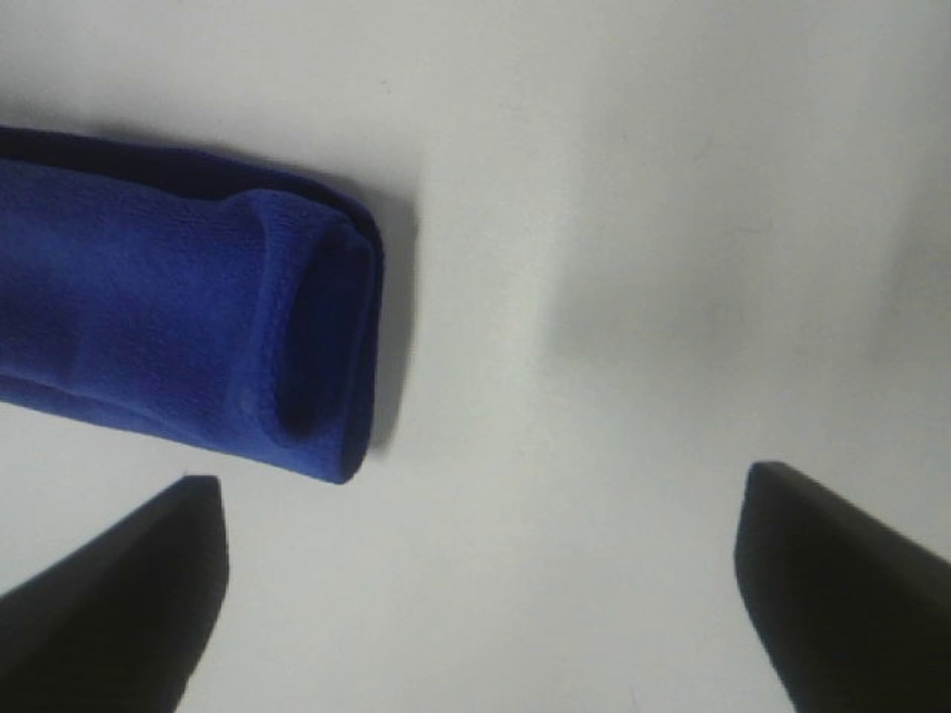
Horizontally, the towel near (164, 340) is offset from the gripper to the left.
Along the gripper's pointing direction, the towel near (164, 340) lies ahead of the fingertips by 0.084 m.
